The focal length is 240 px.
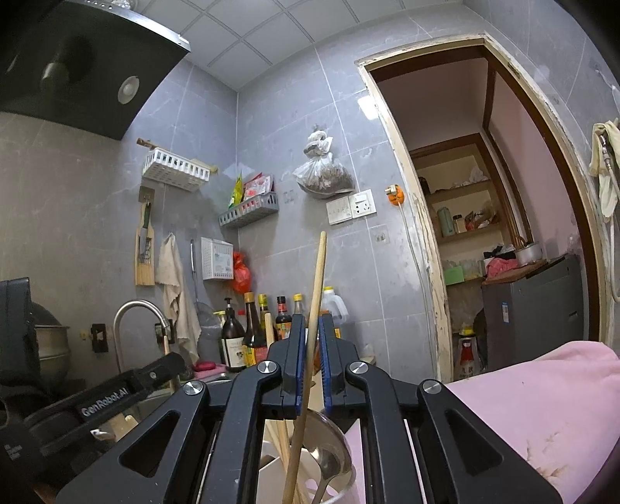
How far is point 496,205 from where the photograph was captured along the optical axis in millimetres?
1503

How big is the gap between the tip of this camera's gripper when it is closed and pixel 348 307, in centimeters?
66.4

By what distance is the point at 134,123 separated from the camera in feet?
2.071

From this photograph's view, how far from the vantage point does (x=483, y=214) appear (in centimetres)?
158.3

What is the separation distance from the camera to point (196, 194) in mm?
891

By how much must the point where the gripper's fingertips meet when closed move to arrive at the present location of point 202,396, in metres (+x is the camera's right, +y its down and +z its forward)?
(-0.035, 0.008, -0.067)

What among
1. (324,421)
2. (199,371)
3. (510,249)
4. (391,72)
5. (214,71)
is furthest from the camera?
(510,249)

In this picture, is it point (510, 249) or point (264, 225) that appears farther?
point (510, 249)

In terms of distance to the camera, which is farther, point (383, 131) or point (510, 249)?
point (510, 249)

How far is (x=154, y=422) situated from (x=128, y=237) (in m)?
0.776

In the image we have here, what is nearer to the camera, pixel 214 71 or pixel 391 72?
pixel 391 72

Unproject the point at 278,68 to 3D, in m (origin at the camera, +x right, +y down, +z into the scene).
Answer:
(-0.174, -1.132, 1.080)

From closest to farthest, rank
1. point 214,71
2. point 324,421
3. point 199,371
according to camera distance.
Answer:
point 324,421 → point 199,371 → point 214,71

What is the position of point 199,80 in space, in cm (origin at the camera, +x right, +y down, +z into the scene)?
(-61.0, -100.8, 96.6)

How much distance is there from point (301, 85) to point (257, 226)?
76.3 centimetres

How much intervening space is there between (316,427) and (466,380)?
1.320 feet

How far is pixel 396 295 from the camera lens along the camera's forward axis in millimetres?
694

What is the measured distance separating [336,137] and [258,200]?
1.292ft

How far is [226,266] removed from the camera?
0.876 metres

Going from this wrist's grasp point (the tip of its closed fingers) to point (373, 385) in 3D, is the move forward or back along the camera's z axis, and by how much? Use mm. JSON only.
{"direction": "back", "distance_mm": 59}

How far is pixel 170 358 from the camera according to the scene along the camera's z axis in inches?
6.07

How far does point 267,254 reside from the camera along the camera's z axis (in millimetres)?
963

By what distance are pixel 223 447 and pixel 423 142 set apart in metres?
2.320

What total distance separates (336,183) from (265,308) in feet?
1.710

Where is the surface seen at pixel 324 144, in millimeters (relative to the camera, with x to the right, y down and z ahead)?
(59, -408, 779)

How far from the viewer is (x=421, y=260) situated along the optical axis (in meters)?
0.669

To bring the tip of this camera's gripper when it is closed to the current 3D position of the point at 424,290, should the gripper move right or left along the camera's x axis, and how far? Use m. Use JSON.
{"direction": "right", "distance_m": 0.351}
